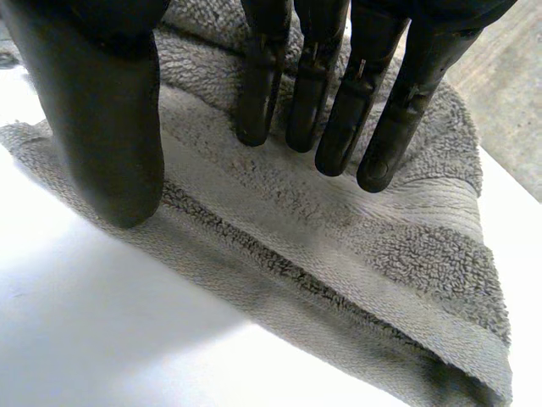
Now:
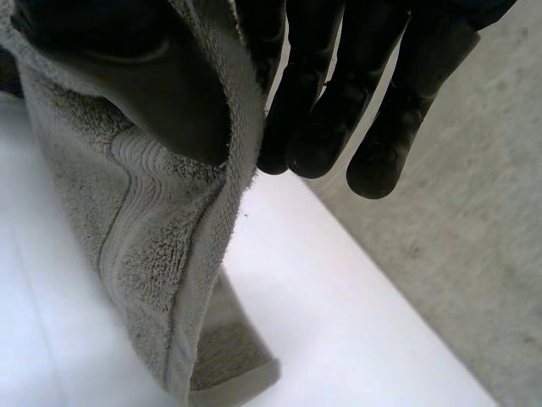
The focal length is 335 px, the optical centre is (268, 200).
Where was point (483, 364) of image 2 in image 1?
out of view
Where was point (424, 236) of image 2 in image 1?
out of view
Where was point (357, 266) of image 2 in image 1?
[510, 187]
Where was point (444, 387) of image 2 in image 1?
out of view
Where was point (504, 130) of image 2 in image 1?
out of view
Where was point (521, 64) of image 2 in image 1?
out of view
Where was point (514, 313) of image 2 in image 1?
out of view
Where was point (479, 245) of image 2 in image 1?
out of view
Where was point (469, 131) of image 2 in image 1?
out of view
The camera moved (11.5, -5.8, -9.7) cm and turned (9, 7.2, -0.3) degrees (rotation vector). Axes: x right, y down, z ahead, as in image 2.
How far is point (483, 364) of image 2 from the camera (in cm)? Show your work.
Same point in image 1: out of view, so can't triangulate
Estimated depth ≈ 53.6 cm
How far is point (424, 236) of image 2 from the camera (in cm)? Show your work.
Same point in image 1: out of view, so can't triangulate
Estimated depth ≈ 58.7 cm
